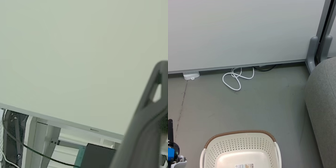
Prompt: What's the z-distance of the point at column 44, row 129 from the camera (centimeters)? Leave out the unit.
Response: 119.8

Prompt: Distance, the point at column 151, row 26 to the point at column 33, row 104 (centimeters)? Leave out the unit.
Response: 54.8

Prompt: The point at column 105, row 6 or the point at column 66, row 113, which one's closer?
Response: point at column 105, row 6

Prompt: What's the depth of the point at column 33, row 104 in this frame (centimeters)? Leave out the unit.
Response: 106.9

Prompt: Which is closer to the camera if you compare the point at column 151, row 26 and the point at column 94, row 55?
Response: point at column 151, row 26

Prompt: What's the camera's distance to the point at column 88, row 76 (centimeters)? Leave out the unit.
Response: 92.5

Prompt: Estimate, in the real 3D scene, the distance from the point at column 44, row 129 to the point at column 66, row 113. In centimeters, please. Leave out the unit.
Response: 17.6

